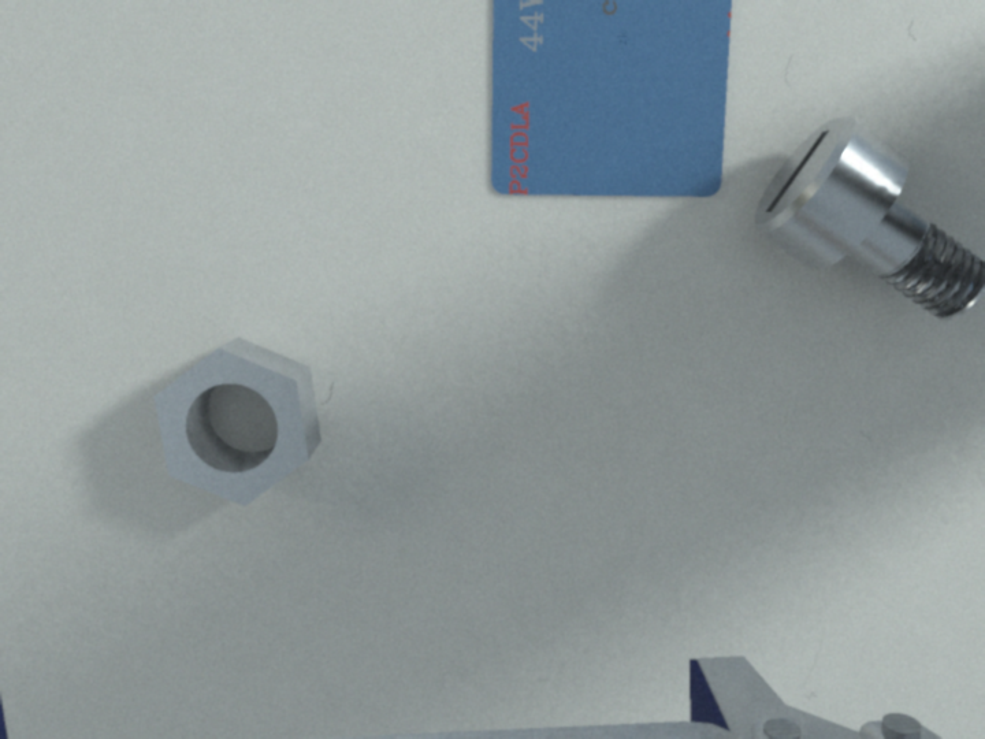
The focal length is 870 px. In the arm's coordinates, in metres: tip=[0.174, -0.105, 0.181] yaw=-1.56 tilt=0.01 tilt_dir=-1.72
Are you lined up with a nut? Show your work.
Nut: at (208, 450)
Where the gripper would land: (396, 516)
Gap right in the image ~ -0.042 m
Gap up in the image ~ 0.022 m
Image right, in the arm's axes = (cos(yaw), sin(yaw)) = (cos(-1.56), sin(-1.56)) = (0.011, -1.000)
Image up, in the arm's axes = (-sin(yaw), cos(yaw)) = (1.000, 0.011)
Move = gap right * image right + gap up * image up = -0.042 * (0.011, -1.000) + 0.022 * (1.000, 0.011) = (0.022, 0.042) m
New position = tip + move = (0.174, -0.105) + (0.022, 0.042) = (0.196, -0.063) m
Distance to move = sqrt(0.022**2 + 0.042**2) = 0.047 m
Lined up (within 0.02 m)? 0.047 >= 0.02, so no
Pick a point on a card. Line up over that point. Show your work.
Card: at (609, 96)
Where the gripper would land: (396, 516)
Gap right in the image ~ 0.056 m
Gap up in the image ~ 0.098 m
Image right, in the arm's axes = (cos(yaw), sin(yaw)) = (cos(-1.56), sin(-1.56)) = (0.011, -1.000)
Image up, in the arm's axes = (-sin(yaw), cos(yaw)) = (1.000, 0.011)
Move = gap right * image right + gap up * image up = 0.056 * (0.011, -1.000) + 0.098 * (1.000, 0.011) = (0.099, -0.055) m
New position = tip + move = (0.174, -0.105) + (0.099, -0.055) = (0.273, -0.160) m
Distance to move = sqrt(0.099**2 + (-0.055)**2) = 0.113 m
Lined up before moving (within 0.02 m)? 0.113 >= 0.02, so no
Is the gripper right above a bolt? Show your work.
Bolt: at (857, 212)
Where the gripper would land: (396, 516)
Gap right in the image ~ 0.102 m
Gap up in the image ~ 0.070 m
Image right, in the arm's axes = (cos(yaw), sin(yaw)) = (cos(-1.56), sin(-1.56)) = (0.011, -1.000)
Image up, in the arm's axes = (-sin(yaw), cos(yaw)) = (1.000, 0.011)
Move = gap right * image right + gap up * image up = 0.102 * (0.011, -1.000) + 0.070 * (1.000, 0.011) = (0.071, -0.101) m
New position = tip + move = (0.174, -0.105) + (0.071, -0.101) = (0.245, -0.206) m
Distance to move = sqrt(0.071**2 + (-0.101)**2) = 0.123 m
Lined up (within 0.02 m)? 0.123 >= 0.02, so no
